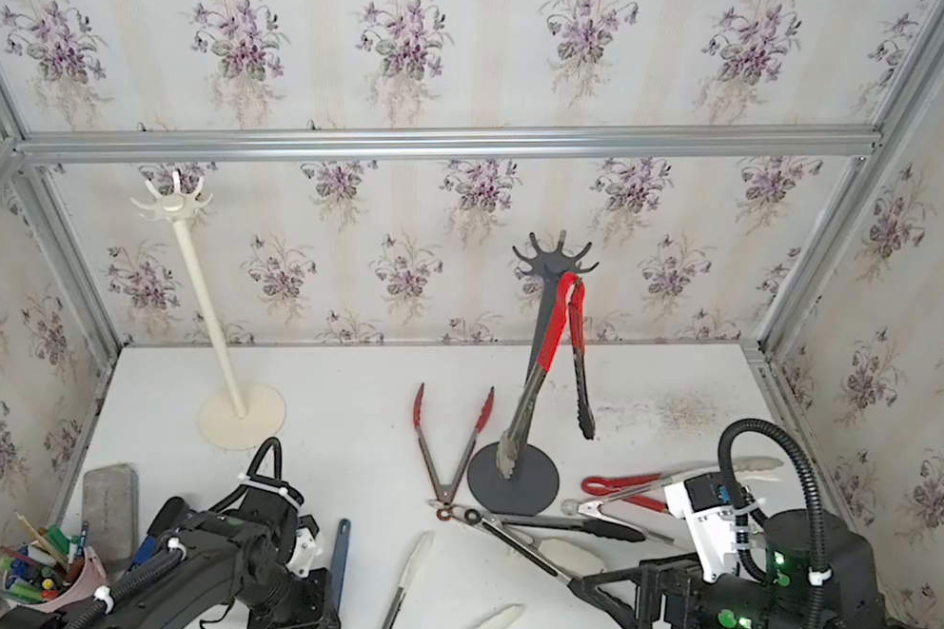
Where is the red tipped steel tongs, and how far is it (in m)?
(443, 490), 1.025 m
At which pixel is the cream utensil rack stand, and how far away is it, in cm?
(235, 415), 112.1 cm
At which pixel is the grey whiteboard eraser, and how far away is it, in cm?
(108, 495), 99.6 cm
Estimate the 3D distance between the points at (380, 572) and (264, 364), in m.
0.46
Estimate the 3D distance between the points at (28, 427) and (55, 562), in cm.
25.4
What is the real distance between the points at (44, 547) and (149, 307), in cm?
49.0
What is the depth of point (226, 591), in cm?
61.4
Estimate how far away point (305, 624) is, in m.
0.77
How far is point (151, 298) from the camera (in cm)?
119.6
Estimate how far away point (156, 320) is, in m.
1.23
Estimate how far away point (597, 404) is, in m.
1.16
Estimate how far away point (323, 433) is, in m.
1.11
